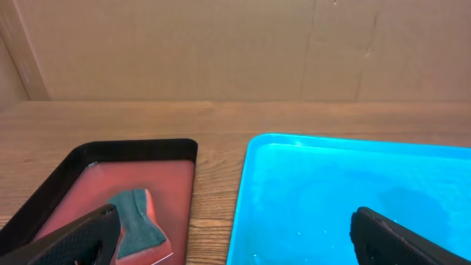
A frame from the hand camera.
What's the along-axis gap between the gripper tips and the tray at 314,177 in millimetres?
221
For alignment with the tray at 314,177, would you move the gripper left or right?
right
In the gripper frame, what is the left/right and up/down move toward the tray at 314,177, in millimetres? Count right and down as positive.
[116, 143]
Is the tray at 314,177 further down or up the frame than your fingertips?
up
